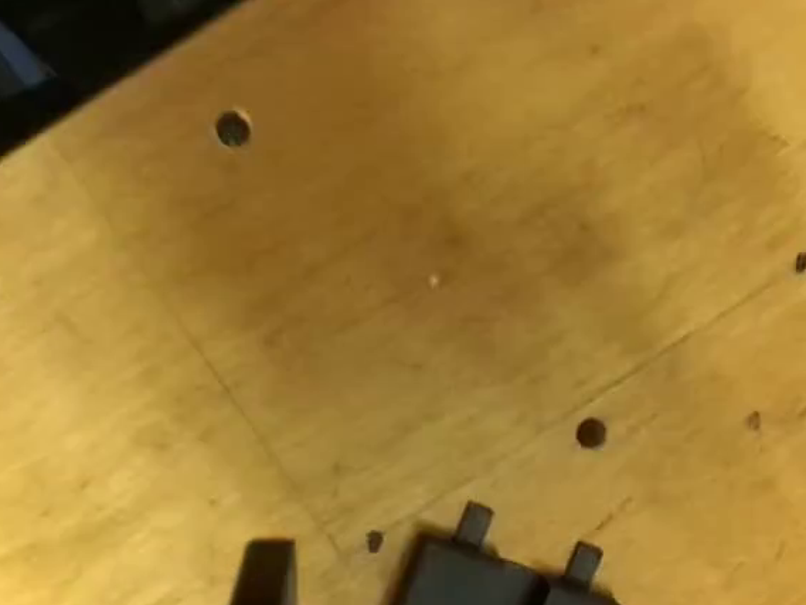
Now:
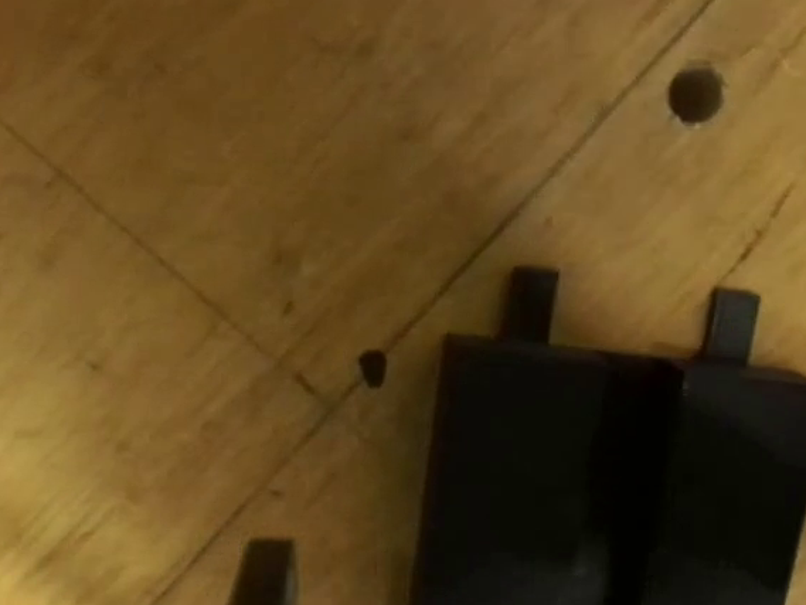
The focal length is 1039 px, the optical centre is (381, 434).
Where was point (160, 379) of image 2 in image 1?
[250, 518]
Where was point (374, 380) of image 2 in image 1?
[373, 548]
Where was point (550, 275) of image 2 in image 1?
[489, 511]
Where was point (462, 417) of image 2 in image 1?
[422, 584]
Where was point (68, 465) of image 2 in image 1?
[179, 556]
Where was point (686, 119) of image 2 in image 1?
[583, 445]
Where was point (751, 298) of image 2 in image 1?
[598, 551]
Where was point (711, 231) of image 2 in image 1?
[584, 509]
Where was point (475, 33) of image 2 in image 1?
[479, 372]
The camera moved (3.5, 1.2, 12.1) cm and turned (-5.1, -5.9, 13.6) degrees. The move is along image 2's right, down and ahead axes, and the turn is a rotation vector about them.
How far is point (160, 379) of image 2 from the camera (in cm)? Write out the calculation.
In image 1: (250, 518)
Lens distortion: small
Without the rotation = (250, 518) rotated by (5.1, 5.9, -13.6) degrees = (369, 441)
Shift in x = 369 - 160 = 209 px
Pixels from centre = 369 - 381 = -12 px
Depth = (focal length * move right - pixels from centre * move ahead) / shift = (1039 * 3.5 - (-12) * 12.1) / 209 = (3636.5 - (-145.2)) / 209 = 3781.7 / 209 = 18.1 cm
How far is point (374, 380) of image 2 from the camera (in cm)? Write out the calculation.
In image 1: (373, 548)
Lens distortion: small
Without the rotation = (373, 548) rotated by (5.1, 5.9, -13.6) degrees = (495, 442)
Shift in x = 495 - 374 = 121 px
Pixels from centre = 495 - 381 = 114 px
Depth = (focal length * move right - pixels from centre * move ahead) / shift = (1039 * 3.5 - 114 * 12.1) / 121 = (3636.5 - 1379.4) / 121 = 2257.1 / 121 = 18.7 cm
